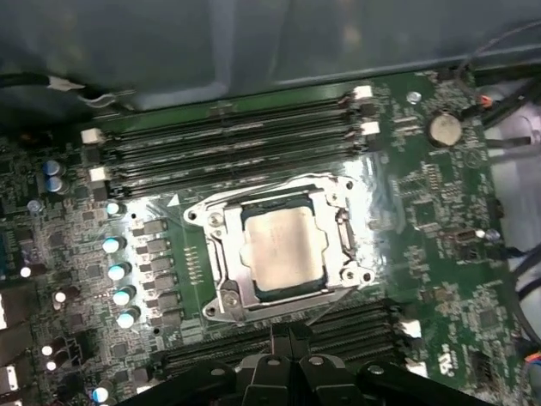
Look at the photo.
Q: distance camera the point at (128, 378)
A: approx. 7.3 inches
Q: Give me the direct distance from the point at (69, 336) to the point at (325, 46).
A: approx. 7.9 inches
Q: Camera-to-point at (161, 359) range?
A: approx. 7.3 inches
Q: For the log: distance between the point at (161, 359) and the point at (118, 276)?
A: approx. 2.0 inches
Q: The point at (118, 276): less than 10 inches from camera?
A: yes
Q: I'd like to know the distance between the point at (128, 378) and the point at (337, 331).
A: approx. 4.8 inches
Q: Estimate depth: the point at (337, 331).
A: approx. 7.8 inches
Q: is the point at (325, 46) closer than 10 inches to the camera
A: yes
